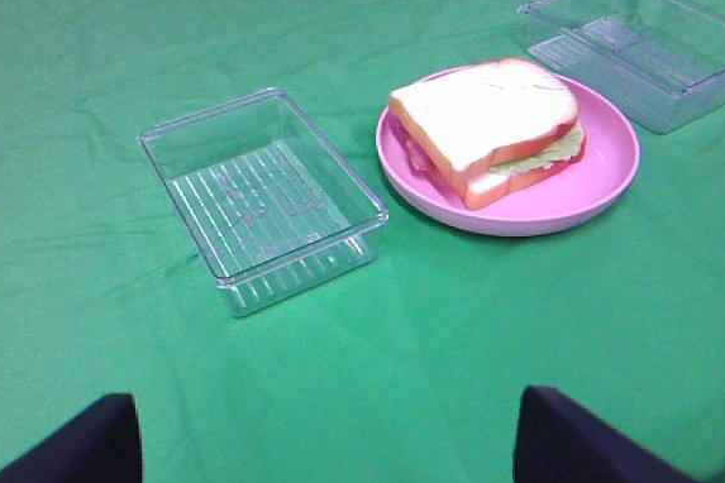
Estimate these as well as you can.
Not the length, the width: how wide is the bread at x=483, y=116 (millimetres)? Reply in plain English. From the image, the width of the bread at x=483, y=116 is estimated at 133 millimetres.
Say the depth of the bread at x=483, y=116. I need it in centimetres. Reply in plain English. Looking through the camera, the bread at x=483, y=116 is about 50.6 centimetres away.
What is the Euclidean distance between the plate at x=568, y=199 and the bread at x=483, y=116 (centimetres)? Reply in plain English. The plate at x=568, y=199 and the bread at x=483, y=116 sit about 9.5 centimetres from each other.
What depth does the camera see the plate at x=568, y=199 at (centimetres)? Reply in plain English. The depth of the plate at x=568, y=199 is 50.3 centimetres.
